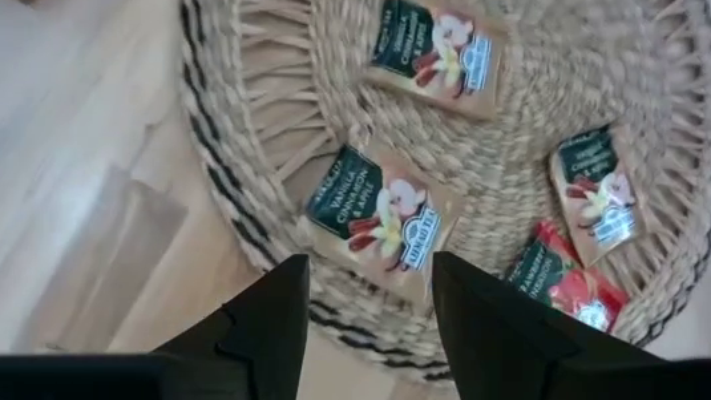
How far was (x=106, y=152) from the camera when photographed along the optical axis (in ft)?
0.597

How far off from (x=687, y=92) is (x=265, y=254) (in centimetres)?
30.8

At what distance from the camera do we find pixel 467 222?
0.236 m

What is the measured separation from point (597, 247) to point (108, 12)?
0.286m

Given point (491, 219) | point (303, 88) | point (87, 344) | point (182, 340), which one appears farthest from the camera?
point (491, 219)

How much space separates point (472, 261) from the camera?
0.235 metres

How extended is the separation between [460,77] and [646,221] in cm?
15.6

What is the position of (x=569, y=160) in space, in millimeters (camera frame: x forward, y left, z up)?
(255, -124, 23)

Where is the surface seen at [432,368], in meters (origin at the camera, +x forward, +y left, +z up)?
(0.218, -0.038, -0.085)

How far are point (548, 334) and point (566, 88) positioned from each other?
243 millimetres

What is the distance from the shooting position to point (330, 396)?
203 mm

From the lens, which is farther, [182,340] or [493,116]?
[493,116]

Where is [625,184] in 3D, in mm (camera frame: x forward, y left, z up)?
(267, -163, 10)

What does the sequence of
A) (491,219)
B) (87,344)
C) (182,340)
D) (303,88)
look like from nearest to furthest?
1. (182,340)
2. (87,344)
3. (303,88)
4. (491,219)

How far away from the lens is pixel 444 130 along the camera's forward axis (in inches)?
9.36

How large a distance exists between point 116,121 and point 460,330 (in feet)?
0.561

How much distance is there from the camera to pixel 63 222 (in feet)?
0.569

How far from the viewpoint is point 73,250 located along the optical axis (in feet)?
0.570

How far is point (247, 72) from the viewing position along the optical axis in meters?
0.204

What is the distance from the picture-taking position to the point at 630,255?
0.273 m

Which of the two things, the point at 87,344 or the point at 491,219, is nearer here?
the point at 87,344

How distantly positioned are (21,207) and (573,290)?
27.8 centimetres
